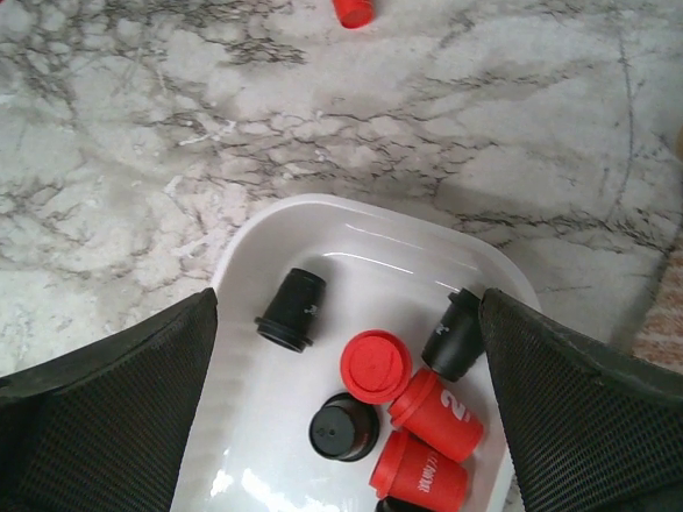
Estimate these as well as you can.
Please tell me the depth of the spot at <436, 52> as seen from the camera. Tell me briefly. Estimated at 30.0 centimetres.
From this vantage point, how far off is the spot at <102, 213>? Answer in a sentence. The camera is 34.8 centimetres from the spot at <102, 213>.
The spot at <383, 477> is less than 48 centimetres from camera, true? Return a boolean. True
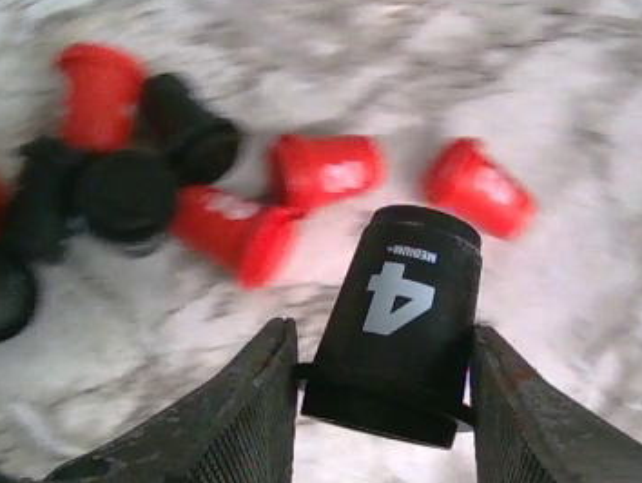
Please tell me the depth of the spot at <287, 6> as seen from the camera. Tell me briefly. Estimated at 34.7 centimetres.
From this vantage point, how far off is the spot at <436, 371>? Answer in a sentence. The camera is 12.5 centimetres from the spot at <436, 371>.
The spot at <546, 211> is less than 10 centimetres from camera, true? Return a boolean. False
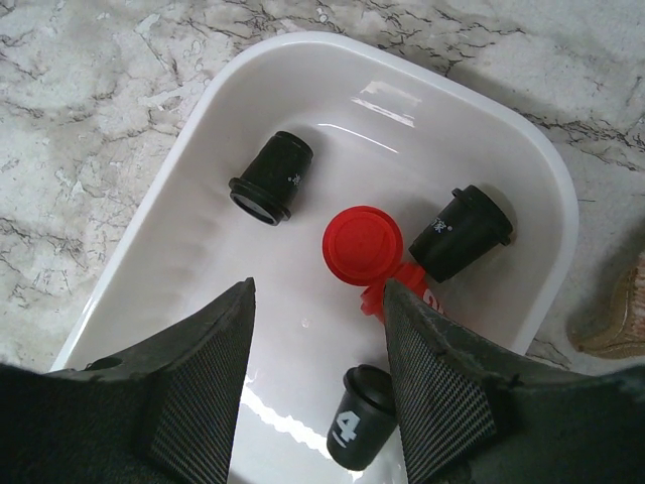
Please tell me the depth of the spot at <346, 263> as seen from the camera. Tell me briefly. Estimated at 17.6 centimetres.
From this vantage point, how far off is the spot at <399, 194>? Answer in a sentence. The camera is 21.4 centimetres from the spot at <399, 194>.
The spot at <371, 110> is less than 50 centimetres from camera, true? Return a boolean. True
